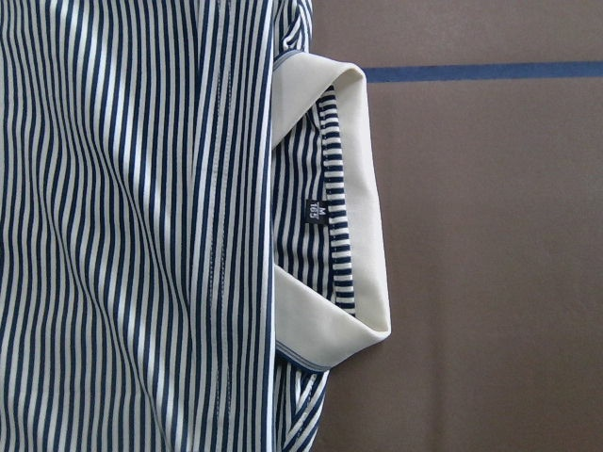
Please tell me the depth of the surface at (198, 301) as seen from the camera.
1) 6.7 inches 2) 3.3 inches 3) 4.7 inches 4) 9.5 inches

4) 9.5 inches

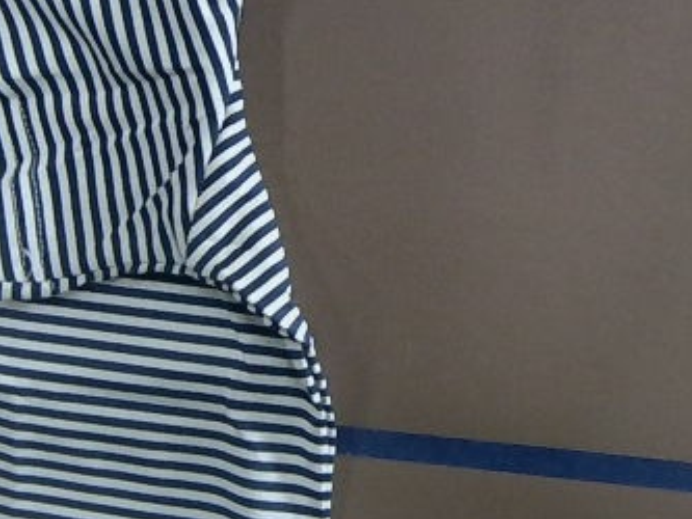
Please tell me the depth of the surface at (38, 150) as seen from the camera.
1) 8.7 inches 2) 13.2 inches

2) 13.2 inches

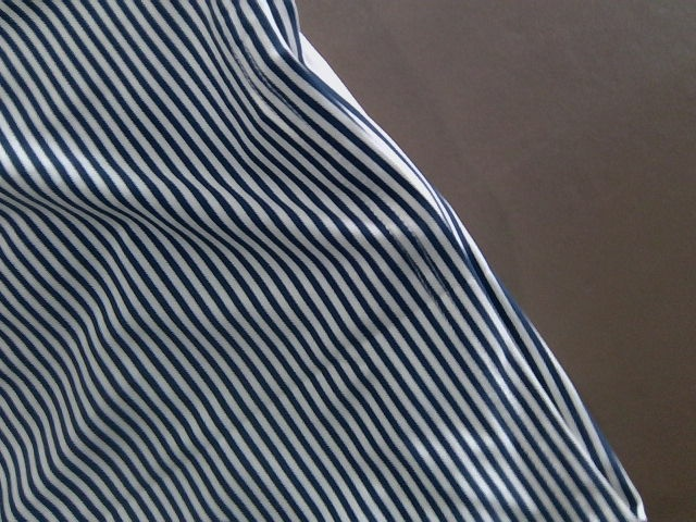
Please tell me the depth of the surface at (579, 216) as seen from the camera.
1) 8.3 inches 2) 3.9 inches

1) 8.3 inches

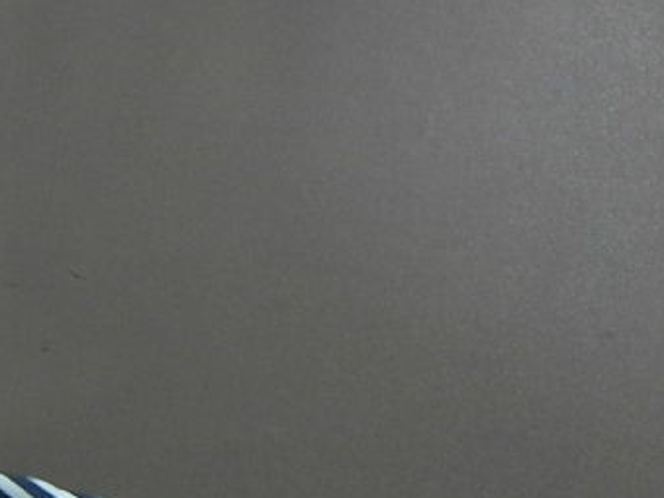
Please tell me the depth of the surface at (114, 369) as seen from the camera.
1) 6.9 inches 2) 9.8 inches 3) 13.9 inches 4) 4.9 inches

2) 9.8 inches

